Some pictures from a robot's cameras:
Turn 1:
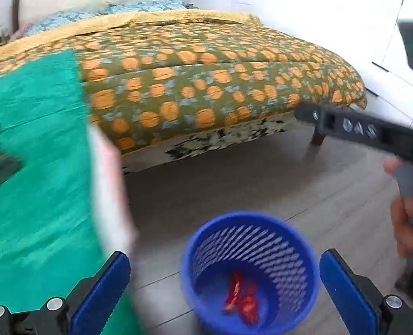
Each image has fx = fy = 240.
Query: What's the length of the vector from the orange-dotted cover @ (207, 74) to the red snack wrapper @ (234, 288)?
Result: 55.8 centimetres
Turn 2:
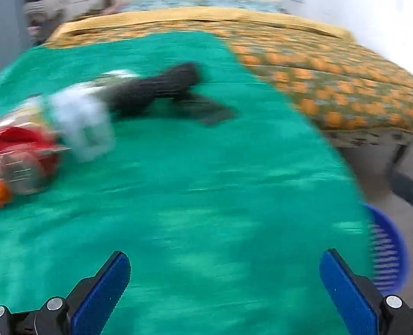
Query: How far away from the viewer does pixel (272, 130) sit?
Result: 28.0 centimetres
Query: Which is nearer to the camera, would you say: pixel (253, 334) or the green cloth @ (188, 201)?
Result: pixel (253, 334)
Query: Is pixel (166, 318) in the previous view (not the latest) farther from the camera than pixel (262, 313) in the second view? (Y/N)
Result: Y
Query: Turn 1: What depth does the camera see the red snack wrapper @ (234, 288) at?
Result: 56.0 centimetres
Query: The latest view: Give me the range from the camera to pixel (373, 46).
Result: 159.4 centimetres
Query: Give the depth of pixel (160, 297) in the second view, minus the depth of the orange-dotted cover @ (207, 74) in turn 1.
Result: -43.6 centimetres
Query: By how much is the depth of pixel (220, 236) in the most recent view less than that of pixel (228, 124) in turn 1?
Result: 41.9 centimetres
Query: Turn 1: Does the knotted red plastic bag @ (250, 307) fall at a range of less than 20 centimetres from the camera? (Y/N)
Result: N
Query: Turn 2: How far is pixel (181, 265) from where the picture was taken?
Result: 15.0 centimetres
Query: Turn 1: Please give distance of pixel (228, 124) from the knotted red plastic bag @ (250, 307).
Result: 47.2 centimetres
